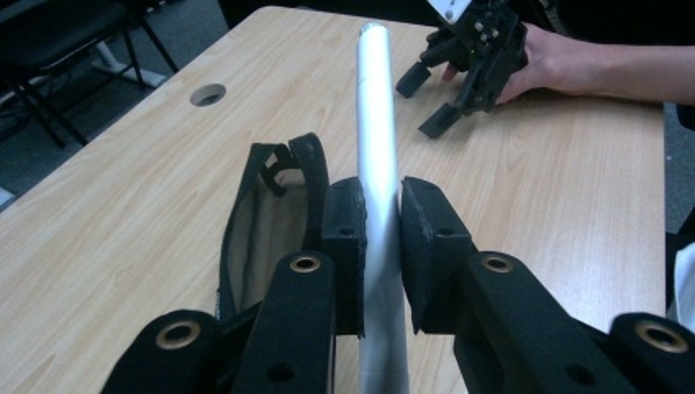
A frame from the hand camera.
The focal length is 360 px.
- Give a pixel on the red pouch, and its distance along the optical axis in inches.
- This photo doesn't show any red pouch.
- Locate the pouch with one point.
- (266, 222)
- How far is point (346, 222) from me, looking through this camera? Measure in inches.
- Point (346, 222) sits about 3.2 inches away.
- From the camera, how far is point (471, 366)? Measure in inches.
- The camera is 2.8 inches from point (471, 366).
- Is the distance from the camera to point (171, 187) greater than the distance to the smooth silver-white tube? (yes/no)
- Yes
